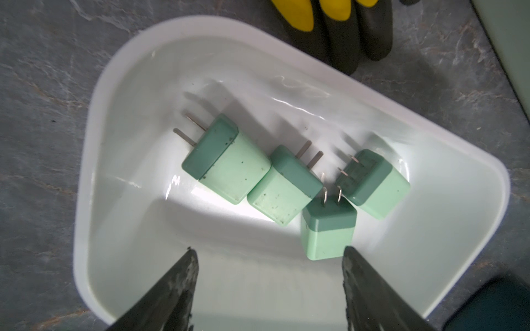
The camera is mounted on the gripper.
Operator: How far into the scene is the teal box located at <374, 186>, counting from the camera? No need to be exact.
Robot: Maybe 14 cm.
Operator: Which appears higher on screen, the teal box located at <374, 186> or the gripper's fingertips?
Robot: In the image, the teal box located at <374, 186> appears higher than the gripper's fingertips.
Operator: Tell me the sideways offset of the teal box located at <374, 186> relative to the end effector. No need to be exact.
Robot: 8 cm right, approximately.
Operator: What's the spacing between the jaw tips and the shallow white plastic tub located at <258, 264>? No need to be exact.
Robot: The gap is 9 cm.
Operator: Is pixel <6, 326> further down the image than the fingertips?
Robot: Yes.
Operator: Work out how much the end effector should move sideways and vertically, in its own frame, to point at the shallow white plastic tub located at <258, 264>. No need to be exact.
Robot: Go 1 cm left and 7 cm down.
